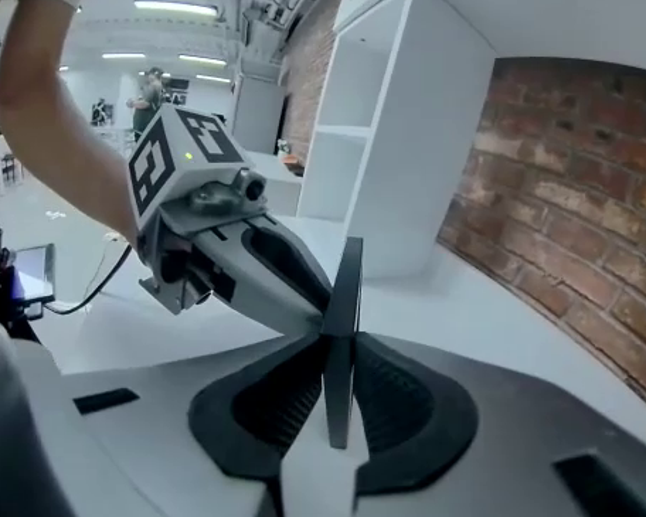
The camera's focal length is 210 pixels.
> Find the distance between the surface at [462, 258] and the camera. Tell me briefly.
18.1 in or so.
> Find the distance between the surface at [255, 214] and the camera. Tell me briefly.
7.2 in or so.
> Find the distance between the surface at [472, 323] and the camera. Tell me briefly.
13.7 in or so.
